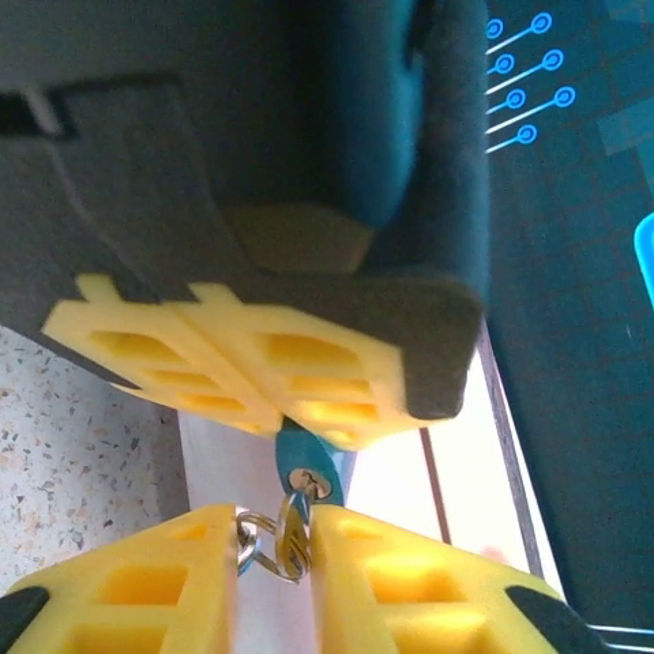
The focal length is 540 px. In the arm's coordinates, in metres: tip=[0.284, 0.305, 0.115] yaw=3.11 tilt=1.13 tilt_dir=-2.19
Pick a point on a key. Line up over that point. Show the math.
Key: at (294, 529)
Going straight down, the gripper lands at: (2, 541)
Gap right in the image ≈ -0.001 m
Gap up in the image ≈ 0.000 m
Image right, in the arm's axes = (cos(yaw), sin(yaw)) = (cos(3.11), sin(3.11)) = (-1.000, 0.032)
Image up, in the arm's axes = (-sin(yaw), cos(yaw)) = (-0.032, -1.000)
Move = gap right × image right + gap up × image up = -0.001 × (-1.000, 0.032) + 0.000 × (-0.032, -1.000) = (0.001, 0.000) m
Target = tip + move = (0.284, 0.305) + (0.001, 0.000) = (0.285, 0.305) m
Distance to move = √(0.001² + 0.000²) = 0.001 m
Lined up before the move (within 0.02 m)? 0.001 < 0.02, so yes
